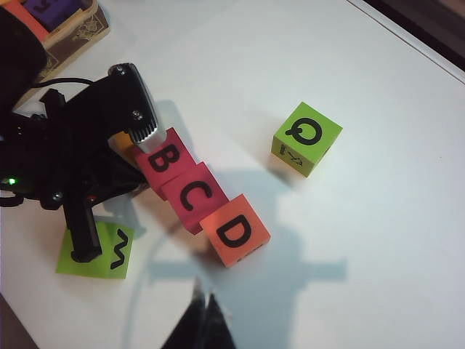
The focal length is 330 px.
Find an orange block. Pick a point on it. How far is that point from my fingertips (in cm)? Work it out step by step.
Where the fingertips would meet: at (205, 302), depth ≈ 9.6 cm
Orange block: at (236, 232), depth ≈ 31.4 cm
Ahead = object depth − fingertip depth = 31.4 − 9.6 = 21.8 cm
Right of the fingertips ≈ 0.9 cm
Down from the fingertips ≈ 1.9 cm
Total distance = √(ahead² + right² + down²) = √(21.8² + 0.9² + 1.9²) = 21.9 cm
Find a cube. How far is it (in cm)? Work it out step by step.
Location: (306, 136)
Edges: (287, 162), (320, 114)
Span in the image = √((320 − 287)² + (162 − 114)²) = 58 px
Physical span ≈ 6.4 cm
Depth = focal length × physical span ÷ span in the image = 330 × 6.4 ÷ 58 = 36.4 cm
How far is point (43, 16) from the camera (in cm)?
39.4
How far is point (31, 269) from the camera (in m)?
0.361
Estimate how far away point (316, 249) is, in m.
0.355
